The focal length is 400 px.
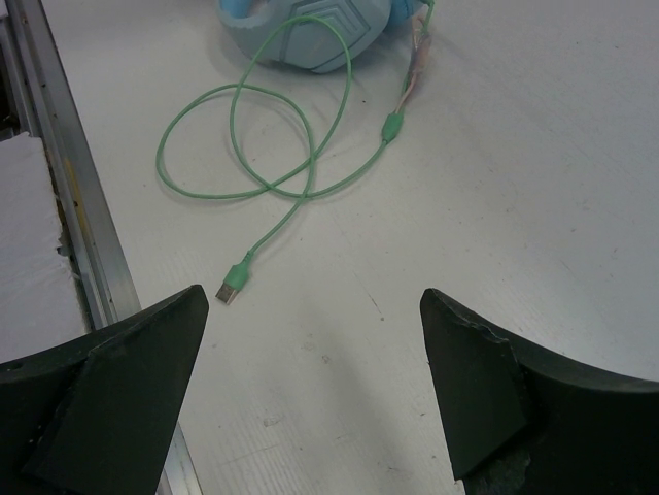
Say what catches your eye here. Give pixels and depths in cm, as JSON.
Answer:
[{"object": "aluminium rail", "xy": [62, 197], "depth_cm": 37.3}, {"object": "earcup", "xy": [320, 31], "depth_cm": 34.8}, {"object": "USB plug", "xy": [234, 284], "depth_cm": 30.3}]

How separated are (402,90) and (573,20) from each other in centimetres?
19.2

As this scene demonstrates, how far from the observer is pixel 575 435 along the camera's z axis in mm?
58

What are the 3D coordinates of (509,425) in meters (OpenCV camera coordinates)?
(0.035, 0.034, 0.078)

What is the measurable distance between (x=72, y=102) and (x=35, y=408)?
0.48m

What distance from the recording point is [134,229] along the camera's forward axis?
0.34m

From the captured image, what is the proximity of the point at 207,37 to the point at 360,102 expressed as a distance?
0.685ft

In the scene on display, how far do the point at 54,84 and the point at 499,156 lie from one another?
0.49 m

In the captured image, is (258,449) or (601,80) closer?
(258,449)

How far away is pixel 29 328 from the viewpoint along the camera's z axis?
311 millimetres

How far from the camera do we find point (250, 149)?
1.211ft

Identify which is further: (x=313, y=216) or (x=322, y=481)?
(x=313, y=216)

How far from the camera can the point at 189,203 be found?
350mm

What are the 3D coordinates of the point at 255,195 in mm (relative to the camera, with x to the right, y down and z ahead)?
(-63, -50, 345)

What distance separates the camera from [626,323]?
264 mm

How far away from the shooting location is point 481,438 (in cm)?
9.3

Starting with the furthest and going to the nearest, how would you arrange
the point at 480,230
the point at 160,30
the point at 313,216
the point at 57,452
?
1. the point at 160,30
2. the point at 313,216
3. the point at 480,230
4. the point at 57,452

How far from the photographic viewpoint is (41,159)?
0.39 metres
